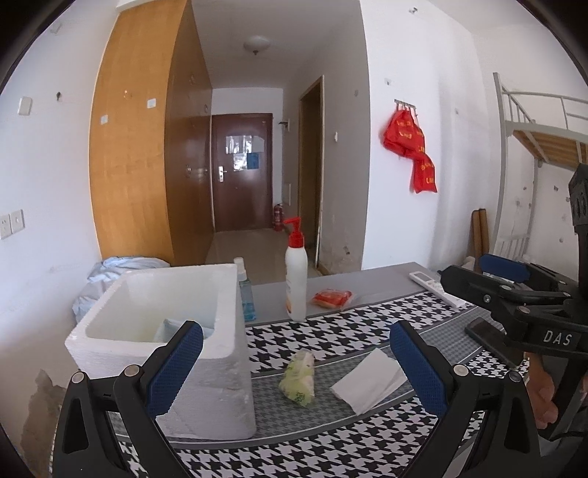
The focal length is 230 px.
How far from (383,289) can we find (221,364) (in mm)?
485

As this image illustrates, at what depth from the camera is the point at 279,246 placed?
10.120 feet

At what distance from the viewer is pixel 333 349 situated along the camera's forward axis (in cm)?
35.9

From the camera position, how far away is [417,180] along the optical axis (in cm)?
137.0

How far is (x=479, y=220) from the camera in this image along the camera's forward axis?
175.1 centimetres

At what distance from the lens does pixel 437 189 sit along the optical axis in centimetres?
150.9

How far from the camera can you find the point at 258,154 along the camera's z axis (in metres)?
3.47

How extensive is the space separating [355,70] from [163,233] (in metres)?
1.74

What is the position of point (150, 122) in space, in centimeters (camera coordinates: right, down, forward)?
(-86.2, -79.2, 96.1)

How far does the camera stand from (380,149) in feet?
4.20

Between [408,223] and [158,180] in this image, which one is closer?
[158,180]

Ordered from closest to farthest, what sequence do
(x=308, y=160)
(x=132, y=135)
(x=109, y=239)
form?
(x=132, y=135)
(x=109, y=239)
(x=308, y=160)

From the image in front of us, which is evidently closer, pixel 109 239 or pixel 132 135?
pixel 132 135

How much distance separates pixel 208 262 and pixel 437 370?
8.894 ft

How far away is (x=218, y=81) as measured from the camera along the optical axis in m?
2.59

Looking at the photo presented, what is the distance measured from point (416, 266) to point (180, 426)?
2.447 feet

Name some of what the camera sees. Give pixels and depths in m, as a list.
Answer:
- grainy white foam box [211, 392]: 0.157 m

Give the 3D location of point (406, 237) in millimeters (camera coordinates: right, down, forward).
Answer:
(843, -141, 1579)
